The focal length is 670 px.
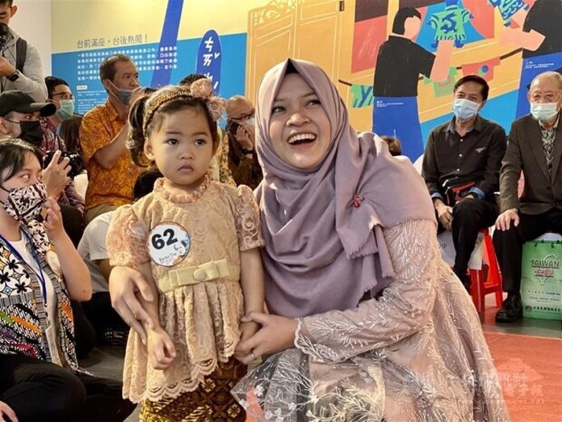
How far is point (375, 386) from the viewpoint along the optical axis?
4.75 feet

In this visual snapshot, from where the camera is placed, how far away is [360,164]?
1534 millimetres

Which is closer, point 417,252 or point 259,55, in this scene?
point 417,252

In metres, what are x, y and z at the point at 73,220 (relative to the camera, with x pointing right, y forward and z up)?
(-1.11, 3.61, -0.05)

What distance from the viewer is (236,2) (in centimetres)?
655

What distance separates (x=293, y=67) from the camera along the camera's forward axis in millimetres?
1549

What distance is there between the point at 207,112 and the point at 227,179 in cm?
132

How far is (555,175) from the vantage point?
424 cm

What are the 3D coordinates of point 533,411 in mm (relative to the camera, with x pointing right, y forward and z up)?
(956, 2557, -760)

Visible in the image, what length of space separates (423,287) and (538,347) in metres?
2.34

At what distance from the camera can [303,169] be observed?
1.54m

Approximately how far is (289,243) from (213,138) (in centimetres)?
35

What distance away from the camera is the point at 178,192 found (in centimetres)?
158

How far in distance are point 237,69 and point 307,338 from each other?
5429 mm

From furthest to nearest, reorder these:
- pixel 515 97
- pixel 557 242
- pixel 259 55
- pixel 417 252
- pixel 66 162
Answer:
1. pixel 259 55
2. pixel 515 97
3. pixel 557 242
4. pixel 66 162
5. pixel 417 252

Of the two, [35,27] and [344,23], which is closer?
[344,23]

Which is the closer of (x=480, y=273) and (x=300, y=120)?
(x=300, y=120)

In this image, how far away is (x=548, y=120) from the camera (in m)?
4.30

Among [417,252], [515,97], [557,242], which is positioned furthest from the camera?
[515,97]

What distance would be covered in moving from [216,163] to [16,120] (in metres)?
1.03

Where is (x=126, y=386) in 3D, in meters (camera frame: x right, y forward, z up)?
(-0.36, 1.58, -0.41)

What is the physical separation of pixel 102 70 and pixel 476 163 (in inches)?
98.3

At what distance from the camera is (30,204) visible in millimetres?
2006
